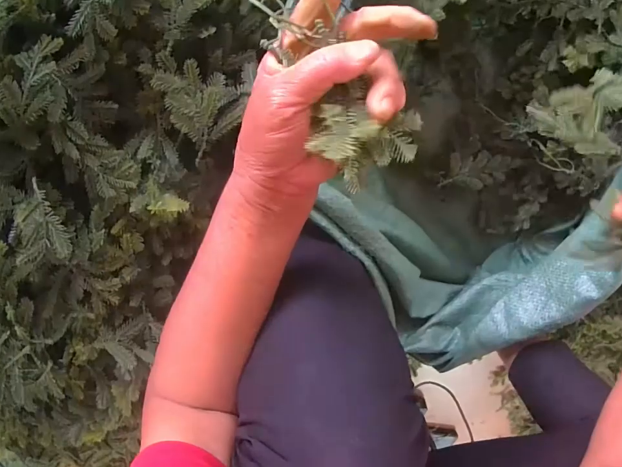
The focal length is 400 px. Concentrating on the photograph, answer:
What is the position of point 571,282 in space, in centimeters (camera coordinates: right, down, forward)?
(31.5, 5.2, 40.7)

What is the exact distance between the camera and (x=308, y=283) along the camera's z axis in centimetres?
31.7

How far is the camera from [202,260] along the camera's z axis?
265 millimetres

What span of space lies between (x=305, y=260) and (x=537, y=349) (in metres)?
0.359

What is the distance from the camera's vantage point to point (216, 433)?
0.255m

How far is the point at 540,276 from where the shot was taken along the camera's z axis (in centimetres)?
44.8

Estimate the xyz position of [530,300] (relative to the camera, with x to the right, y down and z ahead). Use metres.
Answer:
(0.277, 0.081, 0.443)

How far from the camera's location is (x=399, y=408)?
21.3cm

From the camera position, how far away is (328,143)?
0.191 metres

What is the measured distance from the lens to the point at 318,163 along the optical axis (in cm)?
24.2

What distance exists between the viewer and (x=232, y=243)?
0.824 ft

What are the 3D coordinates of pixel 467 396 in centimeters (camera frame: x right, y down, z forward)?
(34.4, 36.6, 78.7)

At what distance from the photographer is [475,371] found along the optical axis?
2.494 feet
